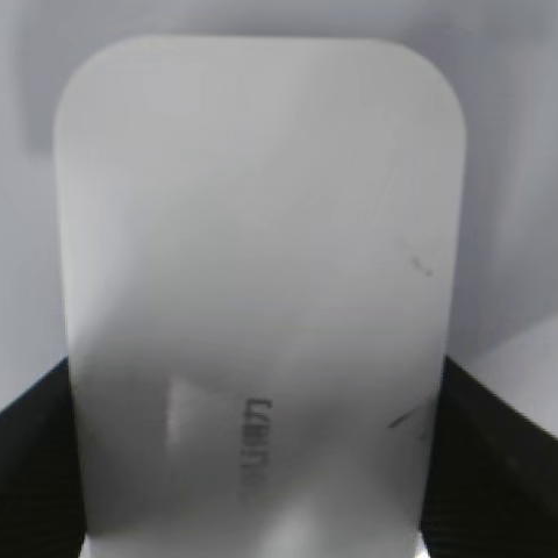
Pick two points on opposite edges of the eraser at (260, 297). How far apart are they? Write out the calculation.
True size ≈ 6.0 cm
Opposite edges: (64, 297), (451, 297)
Size in pixels = 451 − 64 = 387 px
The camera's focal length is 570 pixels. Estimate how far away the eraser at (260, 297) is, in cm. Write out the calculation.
Distance from the camera = focal length × true size ÷ size in pixels = 570 × 6.0 ÷ 387 = 8.8 cm
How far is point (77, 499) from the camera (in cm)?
9.7
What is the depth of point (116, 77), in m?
0.084
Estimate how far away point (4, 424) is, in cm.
8.5
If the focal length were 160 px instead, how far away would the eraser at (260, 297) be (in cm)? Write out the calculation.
Distance from the camera = focal length × true size ÷ size in pixels = 160 × 6.0 ÷ 387 = 2.5 cm
